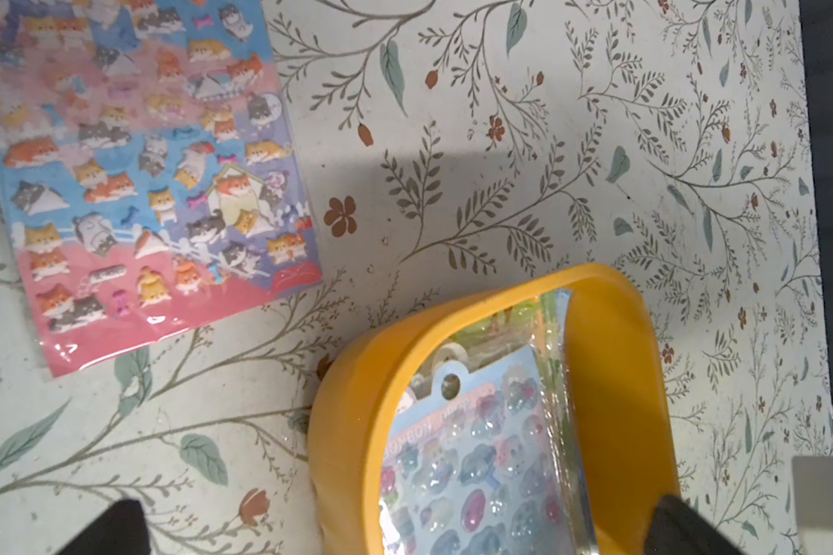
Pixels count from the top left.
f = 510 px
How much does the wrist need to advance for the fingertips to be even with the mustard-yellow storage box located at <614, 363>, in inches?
4.9 inches.
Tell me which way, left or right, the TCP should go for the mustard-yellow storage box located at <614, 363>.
Right.
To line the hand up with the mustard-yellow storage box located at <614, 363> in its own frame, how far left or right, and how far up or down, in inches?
4.1 inches to the right and 2.8 inches down.
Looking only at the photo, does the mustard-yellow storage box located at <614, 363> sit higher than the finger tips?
Yes.
